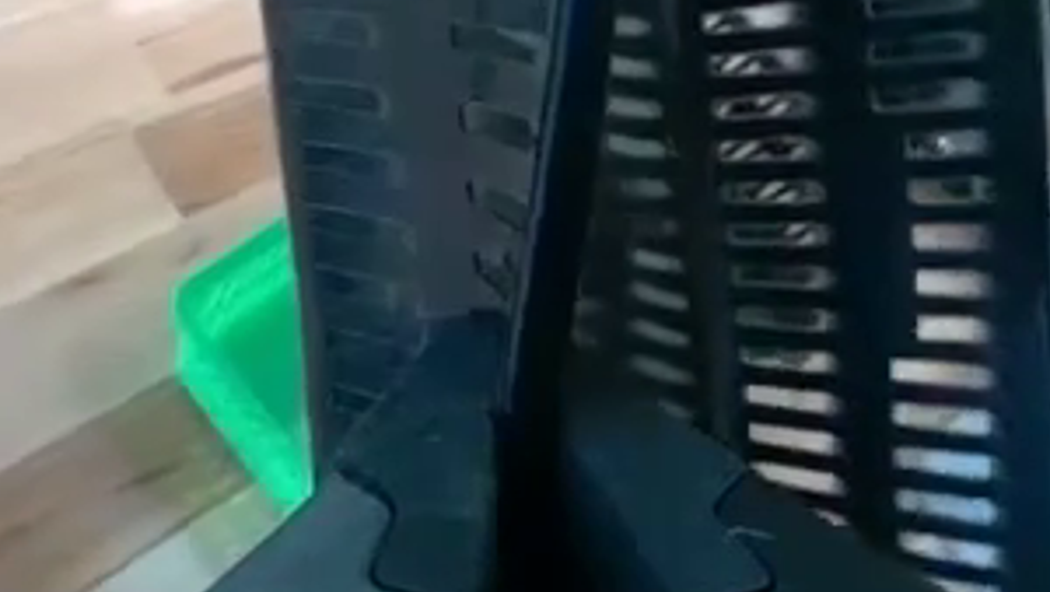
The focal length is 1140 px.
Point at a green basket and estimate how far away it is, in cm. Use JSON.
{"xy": [239, 303], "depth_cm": 38.8}
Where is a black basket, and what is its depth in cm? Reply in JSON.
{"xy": [799, 64], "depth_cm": 15.8}
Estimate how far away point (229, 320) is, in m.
0.386
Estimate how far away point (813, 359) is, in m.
0.165
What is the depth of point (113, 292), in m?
0.378
